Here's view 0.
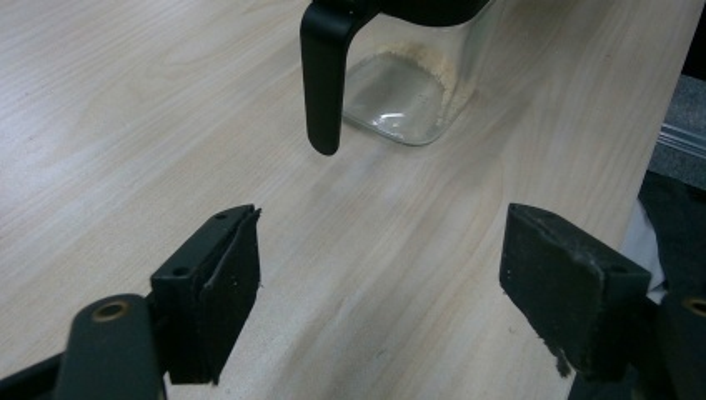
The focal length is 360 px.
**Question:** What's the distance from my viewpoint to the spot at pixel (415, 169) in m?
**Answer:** 0.178 metres

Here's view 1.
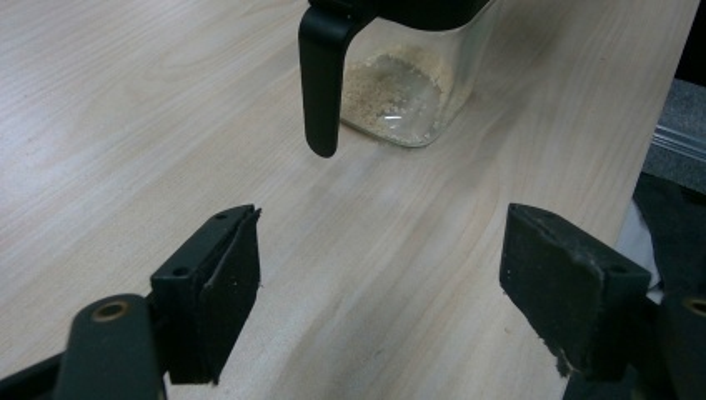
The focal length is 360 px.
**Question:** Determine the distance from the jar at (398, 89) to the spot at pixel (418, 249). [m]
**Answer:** 0.102 metres

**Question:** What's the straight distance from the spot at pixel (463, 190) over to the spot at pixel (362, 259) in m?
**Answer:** 0.060 metres

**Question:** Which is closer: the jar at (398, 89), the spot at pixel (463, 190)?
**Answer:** the spot at pixel (463, 190)

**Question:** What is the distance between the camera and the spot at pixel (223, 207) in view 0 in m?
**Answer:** 0.167 metres

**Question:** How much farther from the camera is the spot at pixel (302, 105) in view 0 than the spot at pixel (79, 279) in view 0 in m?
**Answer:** 0.054 metres

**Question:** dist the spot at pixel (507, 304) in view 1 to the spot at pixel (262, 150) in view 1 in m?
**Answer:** 0.135 metres

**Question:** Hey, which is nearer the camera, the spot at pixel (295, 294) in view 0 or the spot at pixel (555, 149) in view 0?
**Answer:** the spot at pixel (295, 294) in view 0

